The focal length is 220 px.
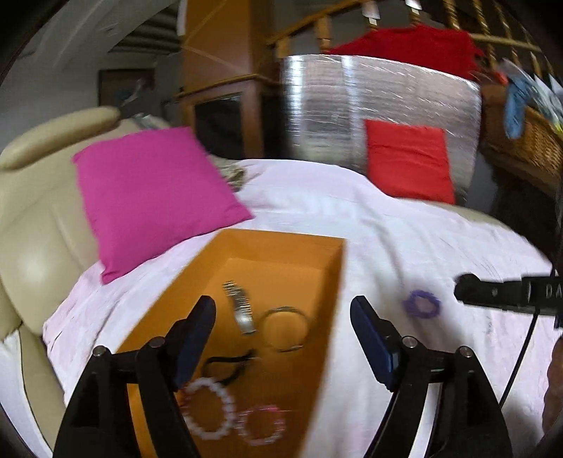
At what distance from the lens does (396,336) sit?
0.07 m

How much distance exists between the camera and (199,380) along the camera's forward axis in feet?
0.58

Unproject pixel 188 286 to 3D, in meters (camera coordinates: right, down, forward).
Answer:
(-0.127, 0.061, 0.273)

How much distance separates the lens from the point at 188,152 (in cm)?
49.2

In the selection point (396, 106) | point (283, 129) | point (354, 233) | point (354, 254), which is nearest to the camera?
point (354, 254)

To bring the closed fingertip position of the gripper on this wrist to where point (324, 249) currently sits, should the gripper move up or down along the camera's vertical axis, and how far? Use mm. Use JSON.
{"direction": "up", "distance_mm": 24}

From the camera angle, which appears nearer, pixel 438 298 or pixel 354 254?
pixel 438 298

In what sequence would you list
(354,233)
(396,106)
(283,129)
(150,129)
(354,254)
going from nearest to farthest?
(354,254), (354,233), (150,129), (396,106), (283,129)

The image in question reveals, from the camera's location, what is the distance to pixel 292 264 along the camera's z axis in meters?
0.34

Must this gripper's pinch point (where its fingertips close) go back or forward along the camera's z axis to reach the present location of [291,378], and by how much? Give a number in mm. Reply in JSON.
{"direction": "forward", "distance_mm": 57}

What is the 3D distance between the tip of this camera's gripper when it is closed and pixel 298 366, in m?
0.12

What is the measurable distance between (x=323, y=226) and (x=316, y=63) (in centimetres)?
84.6

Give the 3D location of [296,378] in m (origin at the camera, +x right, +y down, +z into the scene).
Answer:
(0.015, 0.138, 0.187)

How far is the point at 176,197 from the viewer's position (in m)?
0.42

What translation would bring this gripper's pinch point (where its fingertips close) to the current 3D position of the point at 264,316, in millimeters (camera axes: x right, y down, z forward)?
(-21, 58, 130)

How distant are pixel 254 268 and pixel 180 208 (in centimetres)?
22.1

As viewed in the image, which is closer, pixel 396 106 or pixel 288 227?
pixel 288 227

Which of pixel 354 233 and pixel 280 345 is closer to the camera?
pixel 280 345

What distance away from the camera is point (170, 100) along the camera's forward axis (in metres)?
3.47

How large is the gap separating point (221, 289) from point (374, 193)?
49.2 centimetres

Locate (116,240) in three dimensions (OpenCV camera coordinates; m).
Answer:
(-0.323, -0.004, 0.332)

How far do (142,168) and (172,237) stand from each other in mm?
182

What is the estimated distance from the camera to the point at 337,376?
189 mm

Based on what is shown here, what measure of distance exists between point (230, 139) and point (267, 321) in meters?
0.90

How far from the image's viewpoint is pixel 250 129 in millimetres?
840

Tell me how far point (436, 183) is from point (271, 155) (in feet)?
2.48

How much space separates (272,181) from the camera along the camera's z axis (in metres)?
0.63
